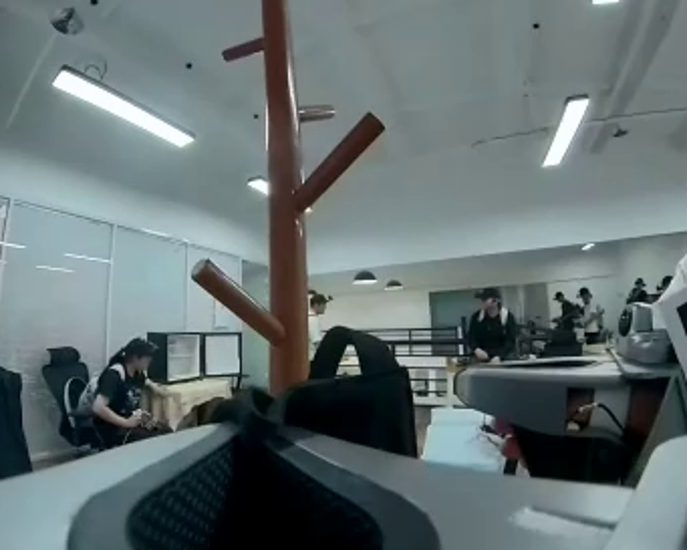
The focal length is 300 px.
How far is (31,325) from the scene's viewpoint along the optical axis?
1.619 m

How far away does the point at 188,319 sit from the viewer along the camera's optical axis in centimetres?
341.9

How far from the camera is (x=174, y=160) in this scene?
10.880 feet

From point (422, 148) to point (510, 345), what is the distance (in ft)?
9.252

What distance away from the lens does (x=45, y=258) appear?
1.789 metres

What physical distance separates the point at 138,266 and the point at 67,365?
4.391ft

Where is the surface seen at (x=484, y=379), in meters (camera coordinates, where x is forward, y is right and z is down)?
(0.192, 0.092, 0.065)

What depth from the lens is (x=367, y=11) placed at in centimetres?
212.7

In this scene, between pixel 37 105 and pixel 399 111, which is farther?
pixel 399 111

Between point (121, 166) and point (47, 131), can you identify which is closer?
point (47, 131)

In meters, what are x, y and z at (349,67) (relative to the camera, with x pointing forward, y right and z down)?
(2.759, 0.168, -2.042)

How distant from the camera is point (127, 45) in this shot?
69.11 inches

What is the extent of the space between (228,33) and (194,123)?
1.197 meters

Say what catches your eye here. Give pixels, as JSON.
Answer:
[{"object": "bag", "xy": [357, 397]}]

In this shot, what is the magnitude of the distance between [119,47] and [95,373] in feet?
9.988

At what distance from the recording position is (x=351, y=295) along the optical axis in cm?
596.9

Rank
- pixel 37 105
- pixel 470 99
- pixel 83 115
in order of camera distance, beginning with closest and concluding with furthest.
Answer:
pixel 37 105, pixel 83 115, pixel 470 99

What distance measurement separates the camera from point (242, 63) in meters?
2.448
